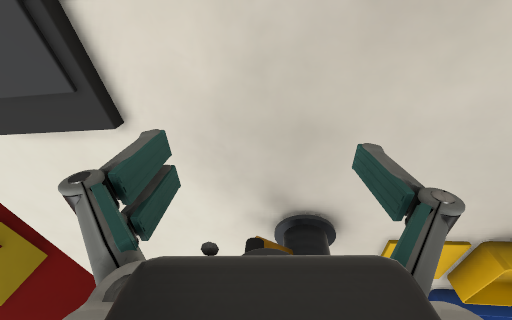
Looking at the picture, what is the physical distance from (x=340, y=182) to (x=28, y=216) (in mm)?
577

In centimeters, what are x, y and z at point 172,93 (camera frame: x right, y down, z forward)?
(-8.9, -7.1, 21.3)

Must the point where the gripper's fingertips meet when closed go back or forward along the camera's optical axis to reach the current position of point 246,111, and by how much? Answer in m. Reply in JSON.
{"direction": "forward", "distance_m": 0.085}

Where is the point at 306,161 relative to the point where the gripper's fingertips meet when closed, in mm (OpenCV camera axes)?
(59, 3, 119)

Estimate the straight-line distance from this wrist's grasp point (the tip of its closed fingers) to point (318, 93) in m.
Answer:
0.110

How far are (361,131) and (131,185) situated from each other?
0.725 feet

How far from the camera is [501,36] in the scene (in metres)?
0.160

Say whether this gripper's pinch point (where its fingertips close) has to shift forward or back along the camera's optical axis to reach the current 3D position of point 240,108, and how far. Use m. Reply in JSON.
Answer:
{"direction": "forward", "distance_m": 0.083}

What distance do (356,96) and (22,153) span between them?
449 millimetres

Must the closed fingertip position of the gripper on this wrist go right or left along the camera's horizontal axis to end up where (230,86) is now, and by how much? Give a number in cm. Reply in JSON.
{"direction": "left", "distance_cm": 3.1}

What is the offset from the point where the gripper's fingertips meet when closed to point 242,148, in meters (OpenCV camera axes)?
(-0.021, -0.013, 0.115)

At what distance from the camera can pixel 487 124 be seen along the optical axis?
20.4 centimetres

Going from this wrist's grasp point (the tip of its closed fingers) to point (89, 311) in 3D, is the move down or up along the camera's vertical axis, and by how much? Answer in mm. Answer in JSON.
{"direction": "down", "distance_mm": 30}

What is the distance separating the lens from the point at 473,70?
176 millimetres

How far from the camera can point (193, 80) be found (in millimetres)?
202

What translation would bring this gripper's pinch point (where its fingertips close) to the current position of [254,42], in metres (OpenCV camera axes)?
(-0.006, -0.104, 0.045)

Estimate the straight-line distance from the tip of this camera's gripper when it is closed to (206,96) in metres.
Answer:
0.118

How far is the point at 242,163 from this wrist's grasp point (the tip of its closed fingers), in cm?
13.1

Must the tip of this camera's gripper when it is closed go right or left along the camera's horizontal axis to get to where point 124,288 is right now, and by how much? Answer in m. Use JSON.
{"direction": "left", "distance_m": 0.018}

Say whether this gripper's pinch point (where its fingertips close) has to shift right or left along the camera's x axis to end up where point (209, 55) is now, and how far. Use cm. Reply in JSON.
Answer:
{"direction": "left", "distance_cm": 4.8}
